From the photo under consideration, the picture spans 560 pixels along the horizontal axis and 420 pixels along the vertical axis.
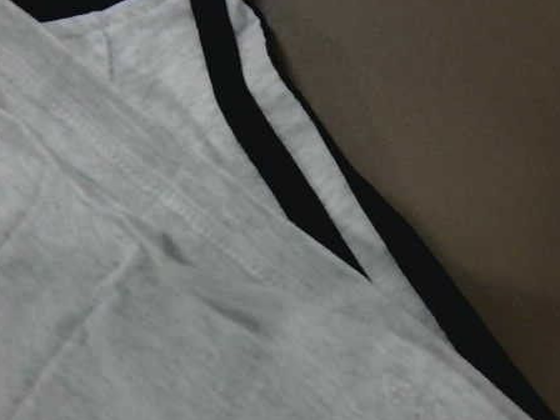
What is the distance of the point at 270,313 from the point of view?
0.592 feet

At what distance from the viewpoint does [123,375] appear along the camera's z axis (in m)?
0.19

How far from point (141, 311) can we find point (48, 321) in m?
0.03

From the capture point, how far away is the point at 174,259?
0.19m

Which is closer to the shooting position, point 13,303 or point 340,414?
point 340,414

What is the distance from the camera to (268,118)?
18.4cm

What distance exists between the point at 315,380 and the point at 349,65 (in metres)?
0.10

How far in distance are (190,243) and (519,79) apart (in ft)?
0.38

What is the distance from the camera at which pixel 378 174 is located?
0.587 ft

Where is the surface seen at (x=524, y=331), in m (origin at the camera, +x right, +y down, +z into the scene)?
(0.072, 0.036, 0.168)

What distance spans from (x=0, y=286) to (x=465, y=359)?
0.15 metres

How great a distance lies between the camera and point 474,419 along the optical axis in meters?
0.16

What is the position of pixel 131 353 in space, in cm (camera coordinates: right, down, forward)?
(-4.7, 4.6, 18.9)

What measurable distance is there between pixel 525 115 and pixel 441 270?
0.176ft

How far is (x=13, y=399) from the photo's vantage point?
0.640ft

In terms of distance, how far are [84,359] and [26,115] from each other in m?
0.08

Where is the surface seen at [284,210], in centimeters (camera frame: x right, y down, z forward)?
(0.1, 0.0, 18.1)

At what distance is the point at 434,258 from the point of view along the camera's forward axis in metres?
0.17

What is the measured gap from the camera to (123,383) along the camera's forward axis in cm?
18.9

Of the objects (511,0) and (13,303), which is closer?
(511,0)

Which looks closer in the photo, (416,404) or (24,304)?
(416,404)
